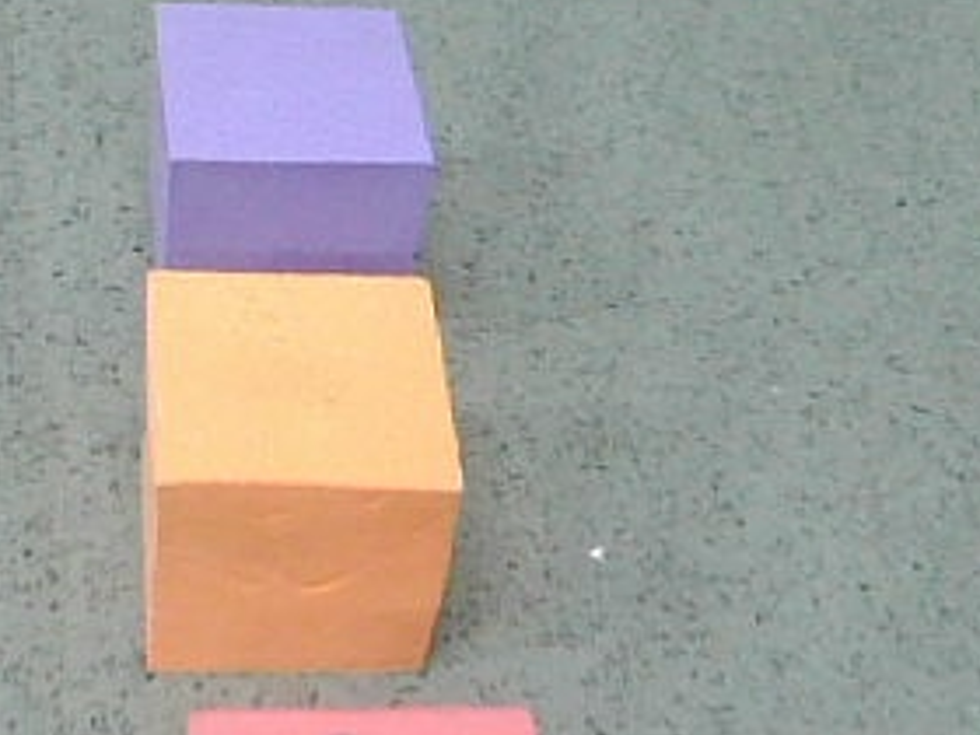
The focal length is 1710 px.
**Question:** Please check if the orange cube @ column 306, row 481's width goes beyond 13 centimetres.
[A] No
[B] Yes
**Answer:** A

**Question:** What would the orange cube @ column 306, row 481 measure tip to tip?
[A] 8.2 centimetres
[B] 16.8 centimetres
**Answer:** A

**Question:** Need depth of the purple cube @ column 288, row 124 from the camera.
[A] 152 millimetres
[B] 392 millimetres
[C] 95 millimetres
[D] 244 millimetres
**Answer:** B

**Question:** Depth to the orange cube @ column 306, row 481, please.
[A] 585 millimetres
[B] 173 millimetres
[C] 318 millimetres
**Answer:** C

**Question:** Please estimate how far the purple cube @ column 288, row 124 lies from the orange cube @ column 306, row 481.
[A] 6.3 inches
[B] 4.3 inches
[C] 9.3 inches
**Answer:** B

